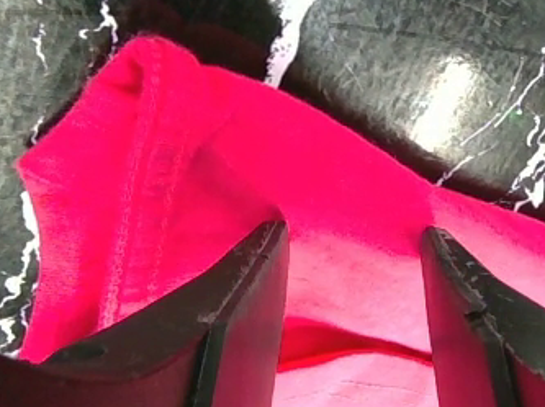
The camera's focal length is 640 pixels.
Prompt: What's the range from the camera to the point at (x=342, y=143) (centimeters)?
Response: 15.0 centimeters.

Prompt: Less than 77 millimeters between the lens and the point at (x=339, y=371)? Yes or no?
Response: No.

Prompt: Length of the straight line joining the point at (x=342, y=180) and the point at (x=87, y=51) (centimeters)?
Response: 6.3 centimeters.

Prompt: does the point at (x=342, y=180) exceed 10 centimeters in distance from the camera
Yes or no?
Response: Yes.

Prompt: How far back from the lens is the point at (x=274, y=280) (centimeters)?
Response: 12.6 centimeters.

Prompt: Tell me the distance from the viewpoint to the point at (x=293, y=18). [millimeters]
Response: 144 millimeters.

